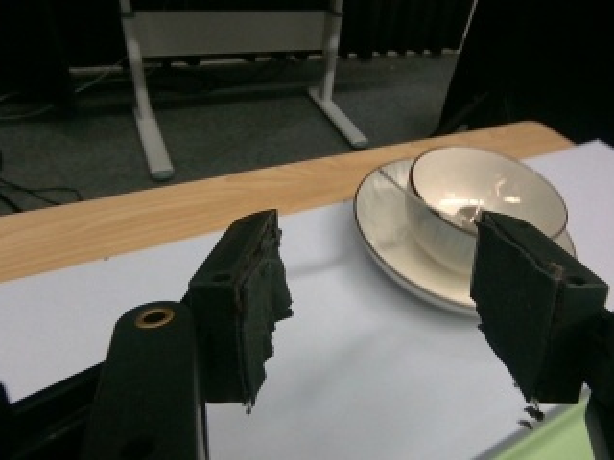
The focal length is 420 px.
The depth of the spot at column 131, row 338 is 0.2 feet.
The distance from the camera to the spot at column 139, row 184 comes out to 4.5 feet.
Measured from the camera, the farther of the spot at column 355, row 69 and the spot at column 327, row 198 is the spot at column 355, row 69.
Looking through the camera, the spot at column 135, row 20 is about 4.5 feet away.
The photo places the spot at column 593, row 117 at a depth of 3.3 feet.
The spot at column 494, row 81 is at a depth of 4.3 feet.
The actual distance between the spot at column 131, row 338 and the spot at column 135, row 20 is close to 5.2 feet.
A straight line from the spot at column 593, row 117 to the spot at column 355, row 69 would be 4.6 feet long.
